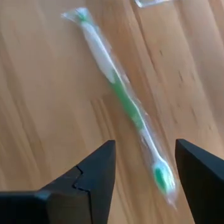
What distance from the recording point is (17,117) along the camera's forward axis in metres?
0.18

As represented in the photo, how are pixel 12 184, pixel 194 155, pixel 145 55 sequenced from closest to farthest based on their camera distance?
1. pixel 194 155
2. pixel 12 184
3. pixel 145 55

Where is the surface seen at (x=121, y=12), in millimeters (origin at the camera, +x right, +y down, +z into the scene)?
(10, -99, 199)

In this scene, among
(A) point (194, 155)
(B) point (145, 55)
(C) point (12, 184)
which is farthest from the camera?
(B) point (145, 55)

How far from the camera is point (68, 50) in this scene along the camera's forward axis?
0.616 feet

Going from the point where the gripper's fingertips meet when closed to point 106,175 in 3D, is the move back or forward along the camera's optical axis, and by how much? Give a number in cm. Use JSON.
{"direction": "back", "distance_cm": 2.9}

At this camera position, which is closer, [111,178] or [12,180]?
[111,178]

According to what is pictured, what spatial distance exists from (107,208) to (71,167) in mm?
103

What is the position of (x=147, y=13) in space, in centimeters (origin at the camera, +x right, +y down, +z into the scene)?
(3.6, -10.0, 20.3)

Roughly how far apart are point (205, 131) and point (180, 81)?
0.06 metres

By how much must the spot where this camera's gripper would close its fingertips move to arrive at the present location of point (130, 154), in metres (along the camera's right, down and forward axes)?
(-0.002, 0.022, 0.083)

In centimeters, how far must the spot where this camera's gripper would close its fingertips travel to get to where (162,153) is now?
9.6

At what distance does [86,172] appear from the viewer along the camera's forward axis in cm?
6.9

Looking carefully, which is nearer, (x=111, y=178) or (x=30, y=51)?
(x=111, y=178)

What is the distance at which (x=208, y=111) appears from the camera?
207mm

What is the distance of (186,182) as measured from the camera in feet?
0.29

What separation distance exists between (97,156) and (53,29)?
14.6 centimetres

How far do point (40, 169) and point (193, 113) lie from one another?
0.512 ft

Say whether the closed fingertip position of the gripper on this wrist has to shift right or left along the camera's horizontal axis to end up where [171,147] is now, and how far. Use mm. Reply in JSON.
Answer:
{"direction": "right", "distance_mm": 40}

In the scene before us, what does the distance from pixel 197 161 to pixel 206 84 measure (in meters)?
0.16

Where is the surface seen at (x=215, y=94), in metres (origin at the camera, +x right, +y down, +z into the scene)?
(0.112, -0.019, 0.210)

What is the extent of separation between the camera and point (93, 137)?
186mm

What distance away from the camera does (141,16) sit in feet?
0.66

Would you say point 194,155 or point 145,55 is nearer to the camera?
point 194,155

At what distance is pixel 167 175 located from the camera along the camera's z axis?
19.3 cm

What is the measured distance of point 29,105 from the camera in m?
0.18

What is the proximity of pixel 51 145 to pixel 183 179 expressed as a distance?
12.3cm
